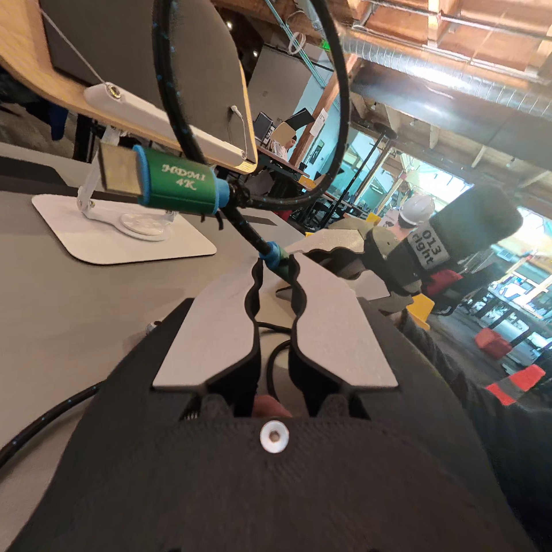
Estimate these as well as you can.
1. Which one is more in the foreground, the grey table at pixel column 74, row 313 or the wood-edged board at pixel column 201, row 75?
the grey table
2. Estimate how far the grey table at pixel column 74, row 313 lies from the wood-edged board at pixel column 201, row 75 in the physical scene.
about 0.357 m
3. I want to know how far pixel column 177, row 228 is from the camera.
about 0.441 m
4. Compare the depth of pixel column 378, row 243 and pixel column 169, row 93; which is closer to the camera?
pixel column 169, row 93
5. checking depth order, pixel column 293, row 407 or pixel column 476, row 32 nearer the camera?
pixel column 293, row 407
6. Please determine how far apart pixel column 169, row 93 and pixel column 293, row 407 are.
about 0.271 m
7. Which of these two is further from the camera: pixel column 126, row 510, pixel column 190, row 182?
pixel column 190, row 182
